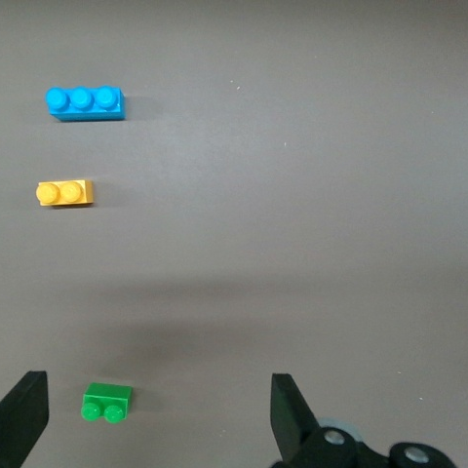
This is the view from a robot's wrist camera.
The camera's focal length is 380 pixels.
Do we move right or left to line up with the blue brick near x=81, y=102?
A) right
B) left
B
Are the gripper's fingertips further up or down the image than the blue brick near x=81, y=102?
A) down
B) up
A
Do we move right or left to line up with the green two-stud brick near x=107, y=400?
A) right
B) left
B
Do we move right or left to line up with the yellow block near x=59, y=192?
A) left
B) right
A
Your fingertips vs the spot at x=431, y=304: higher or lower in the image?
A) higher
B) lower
B
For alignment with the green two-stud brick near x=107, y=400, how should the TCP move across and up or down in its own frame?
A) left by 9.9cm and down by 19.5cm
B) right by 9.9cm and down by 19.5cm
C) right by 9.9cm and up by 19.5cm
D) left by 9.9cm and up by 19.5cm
A
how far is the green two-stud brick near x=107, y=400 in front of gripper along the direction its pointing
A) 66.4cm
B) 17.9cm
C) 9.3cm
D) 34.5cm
D
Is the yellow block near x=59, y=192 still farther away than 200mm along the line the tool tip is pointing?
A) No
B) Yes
B
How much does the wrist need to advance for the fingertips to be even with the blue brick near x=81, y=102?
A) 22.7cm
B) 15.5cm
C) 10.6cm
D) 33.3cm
D
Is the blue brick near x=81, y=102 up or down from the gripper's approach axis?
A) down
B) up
B
